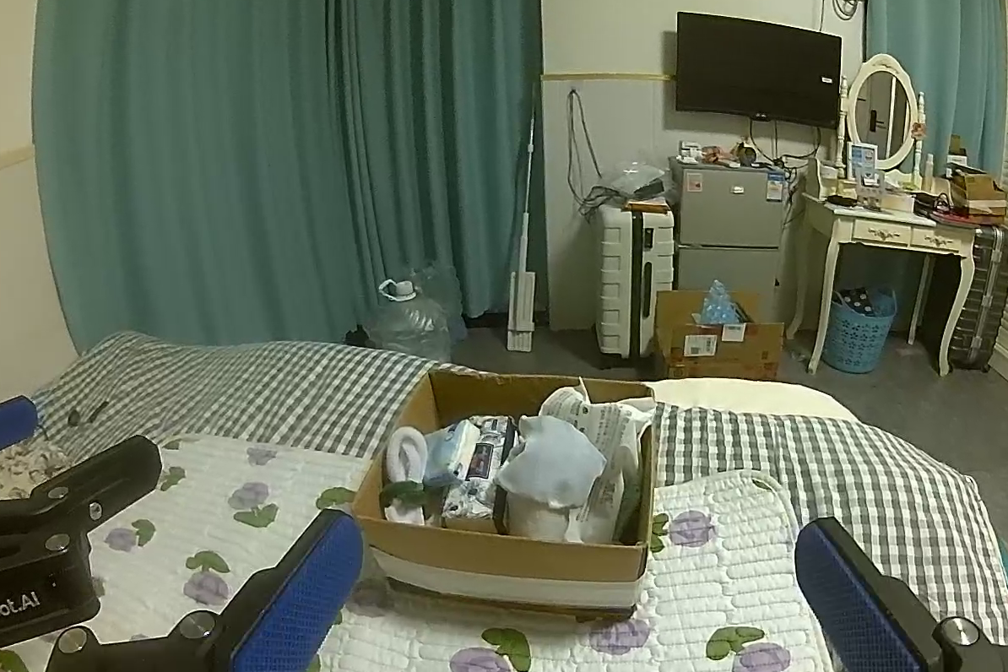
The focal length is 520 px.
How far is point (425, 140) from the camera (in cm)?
210.2
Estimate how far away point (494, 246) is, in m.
2.347
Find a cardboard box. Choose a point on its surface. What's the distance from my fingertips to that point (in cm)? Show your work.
Where the fingertips would meet: at (586, 508), depth ≈ 12.9 cm
Cardboard box: at (691, 349), depth ≈ 166.7 cm
Forward = object depth - fingertip depth = 166.7 - 12.9 = 153.8 cm
Right of the fingertips ≈ 35.6 cm
Down from the fingertips ≈ -8.8 cm
Straight-line distance = sqrt(forward^2 + right^2 + down^2) = sqrt(153.8^2 + 35.6^2 + (-8.8)^2) = 158.1 cm
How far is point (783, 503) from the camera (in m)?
0.464
